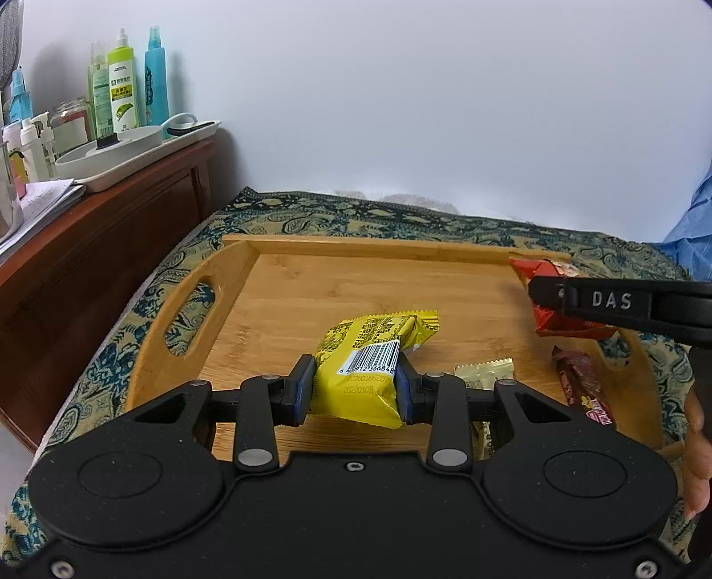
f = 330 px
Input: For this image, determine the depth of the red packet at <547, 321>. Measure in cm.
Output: 17.9
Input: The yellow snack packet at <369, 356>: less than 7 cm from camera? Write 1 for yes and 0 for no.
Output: 0
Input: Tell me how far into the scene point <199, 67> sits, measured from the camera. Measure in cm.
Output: 44.6
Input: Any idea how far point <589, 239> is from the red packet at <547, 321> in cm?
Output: 37.8
